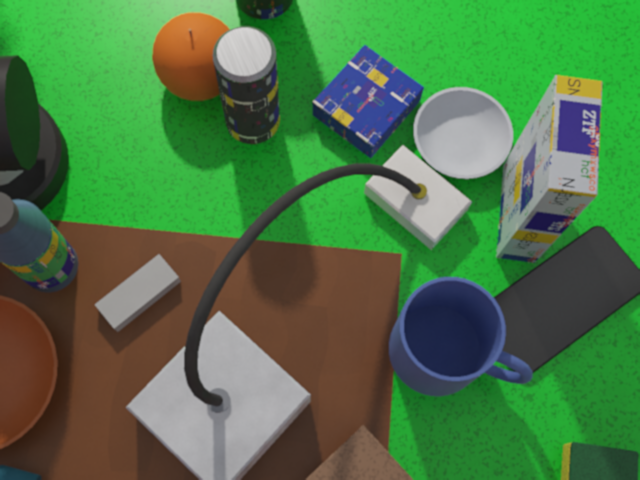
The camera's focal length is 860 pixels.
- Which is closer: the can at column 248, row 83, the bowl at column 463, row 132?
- The can
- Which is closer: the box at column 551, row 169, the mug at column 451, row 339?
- The box
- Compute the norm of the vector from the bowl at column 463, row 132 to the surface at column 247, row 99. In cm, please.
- Approximately 22.6 centimeters
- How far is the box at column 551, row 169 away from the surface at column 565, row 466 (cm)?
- Approximately 26.9 centimeters
